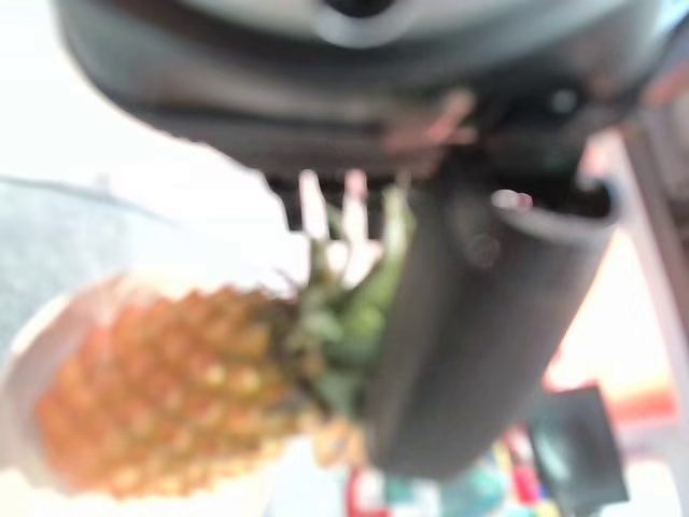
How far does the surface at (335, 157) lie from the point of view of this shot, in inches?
2.5
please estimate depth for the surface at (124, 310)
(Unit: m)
0.138
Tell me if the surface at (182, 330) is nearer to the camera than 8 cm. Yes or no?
No.
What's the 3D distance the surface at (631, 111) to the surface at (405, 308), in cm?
5.1
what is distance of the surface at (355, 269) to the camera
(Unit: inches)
4.6
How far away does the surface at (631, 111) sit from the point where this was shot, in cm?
5.4
